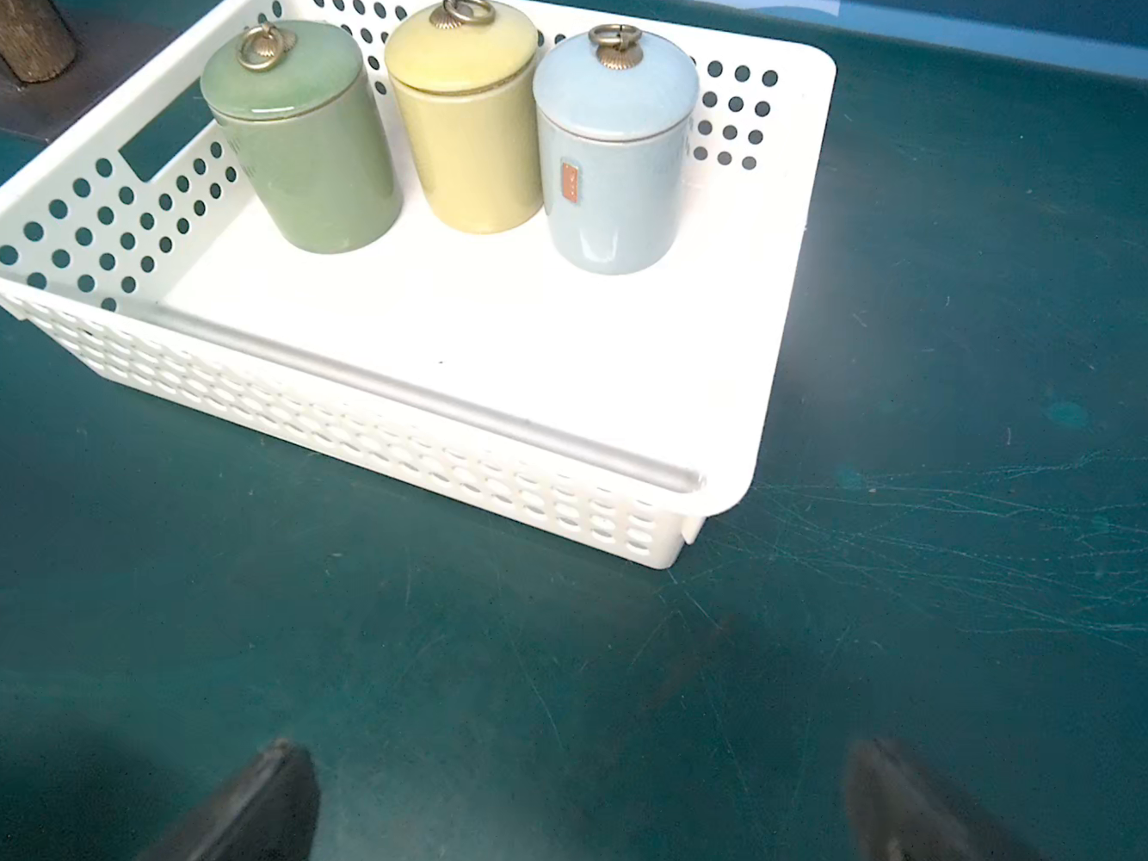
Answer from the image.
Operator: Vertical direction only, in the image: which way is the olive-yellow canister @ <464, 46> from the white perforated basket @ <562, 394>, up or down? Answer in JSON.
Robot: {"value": "up"}
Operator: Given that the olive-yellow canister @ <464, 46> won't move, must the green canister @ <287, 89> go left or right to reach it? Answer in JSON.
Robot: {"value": "right"}
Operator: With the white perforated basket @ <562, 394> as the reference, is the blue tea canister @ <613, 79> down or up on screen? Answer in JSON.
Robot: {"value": "up"}
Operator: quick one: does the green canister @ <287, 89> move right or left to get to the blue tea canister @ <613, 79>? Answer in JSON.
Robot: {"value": "right"}
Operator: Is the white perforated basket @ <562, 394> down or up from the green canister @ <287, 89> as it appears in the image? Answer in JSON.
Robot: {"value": "down"}
